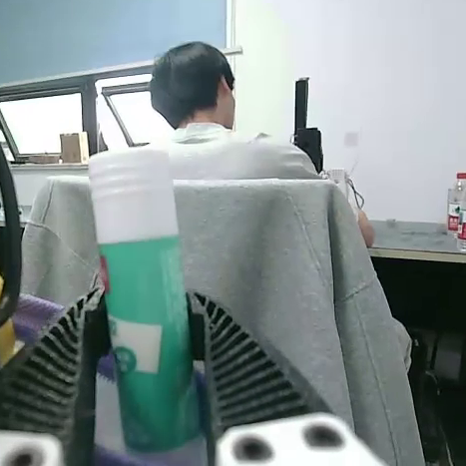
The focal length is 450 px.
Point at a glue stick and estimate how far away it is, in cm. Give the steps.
Pixel: (146, 317)
Endpoints: (106, 304), (184, 295)
Span in the image = √((184 - 106)² + (304 - 295)²) = 79 px
True span ≈ 2.0 cm
Distance from the camera = focal length · true span / span in the image = 450 · 2.0 / 79 = 11.4 cm
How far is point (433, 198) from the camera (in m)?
1.677
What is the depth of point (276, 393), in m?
0.088
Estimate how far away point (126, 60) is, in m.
2.284
